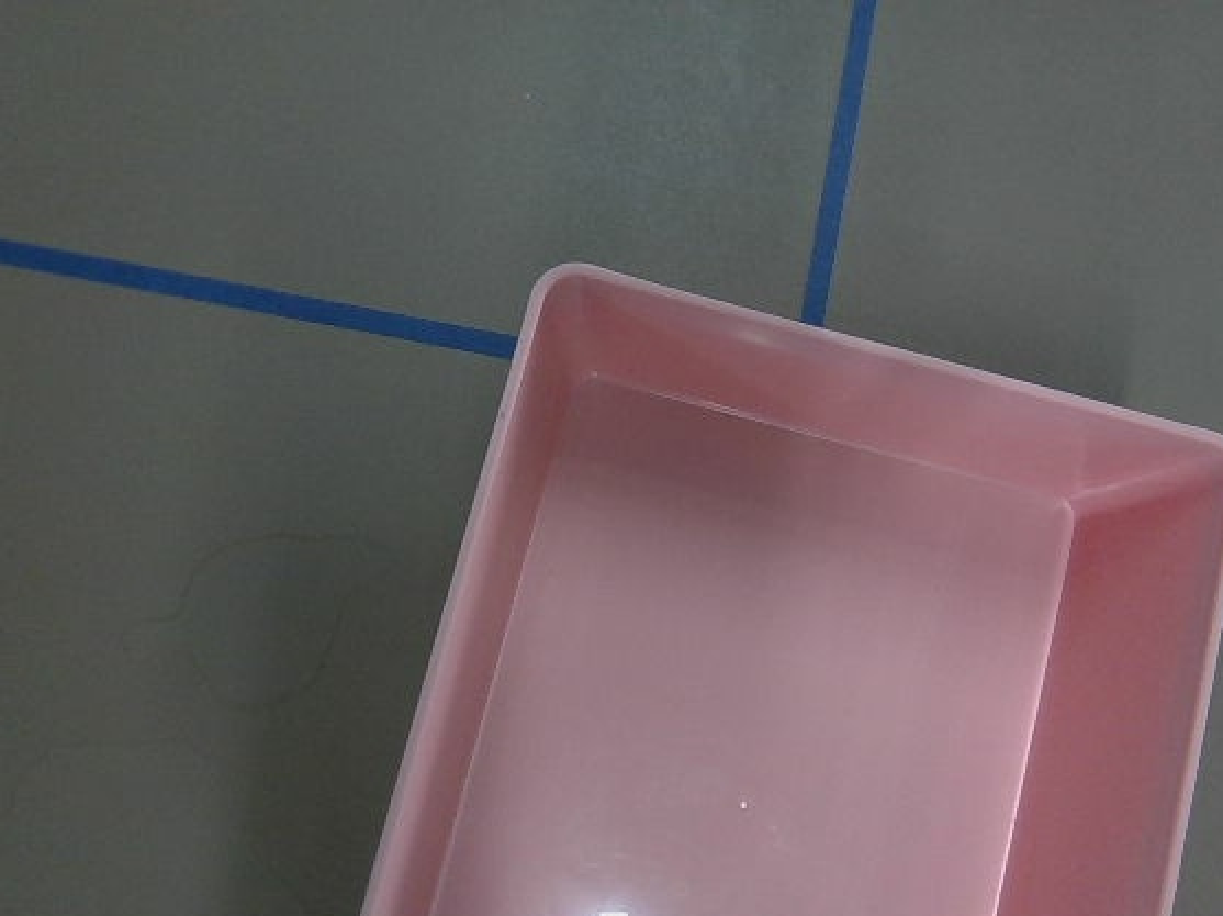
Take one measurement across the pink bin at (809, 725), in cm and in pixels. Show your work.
True span ≈ 24.5 cm
Edges: (433, 653), (1178, 852)
Span in pixels = √((1178 − 433)² + (852 − 653)²) = 771 px
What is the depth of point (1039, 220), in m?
0.449
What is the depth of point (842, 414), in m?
0.399
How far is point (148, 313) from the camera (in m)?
0.413
